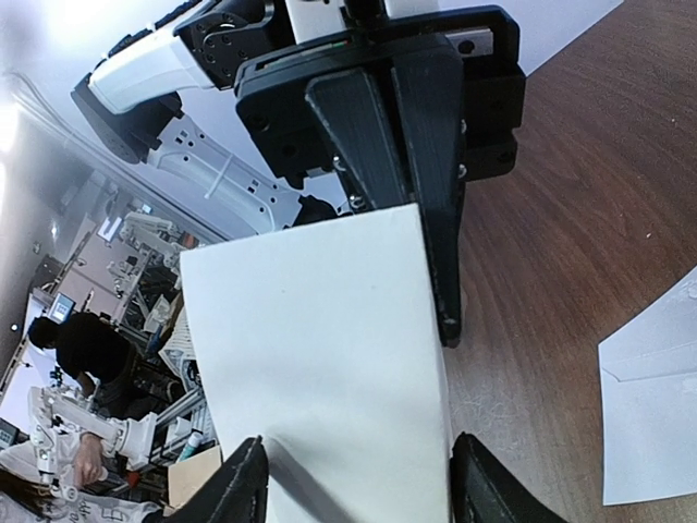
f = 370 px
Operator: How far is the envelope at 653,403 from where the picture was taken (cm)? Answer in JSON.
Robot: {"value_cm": 19.2}
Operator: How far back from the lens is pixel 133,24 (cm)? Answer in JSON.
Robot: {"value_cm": 44.0}
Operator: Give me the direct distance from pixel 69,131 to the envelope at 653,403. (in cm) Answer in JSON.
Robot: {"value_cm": 91.2}
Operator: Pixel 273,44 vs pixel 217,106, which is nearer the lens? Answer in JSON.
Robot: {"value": "pixel 273,44"}
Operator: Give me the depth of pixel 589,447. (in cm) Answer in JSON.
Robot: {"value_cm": 21.5}
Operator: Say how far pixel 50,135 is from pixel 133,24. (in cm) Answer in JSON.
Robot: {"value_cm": 28.7}
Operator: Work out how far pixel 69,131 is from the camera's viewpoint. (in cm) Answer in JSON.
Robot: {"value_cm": 53.7}
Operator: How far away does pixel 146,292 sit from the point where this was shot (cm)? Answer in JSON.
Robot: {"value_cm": 333.1}
